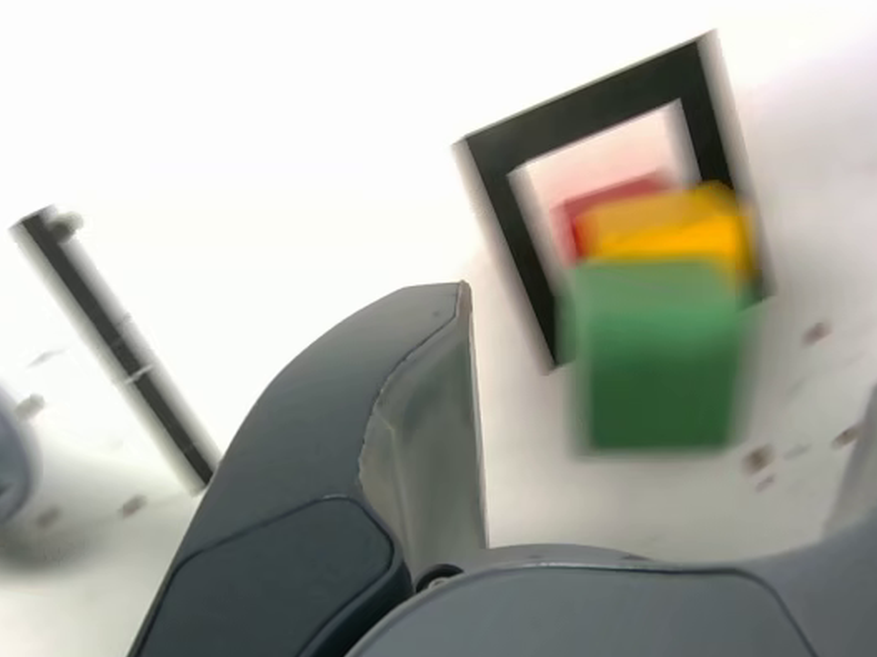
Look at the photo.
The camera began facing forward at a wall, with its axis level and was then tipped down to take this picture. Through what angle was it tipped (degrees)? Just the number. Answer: 66
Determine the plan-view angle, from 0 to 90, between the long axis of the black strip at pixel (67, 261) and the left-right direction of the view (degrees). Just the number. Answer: 64
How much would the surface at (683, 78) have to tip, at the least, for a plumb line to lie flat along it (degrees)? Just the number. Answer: 90
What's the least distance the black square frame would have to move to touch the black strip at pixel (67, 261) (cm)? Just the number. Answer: 16.8
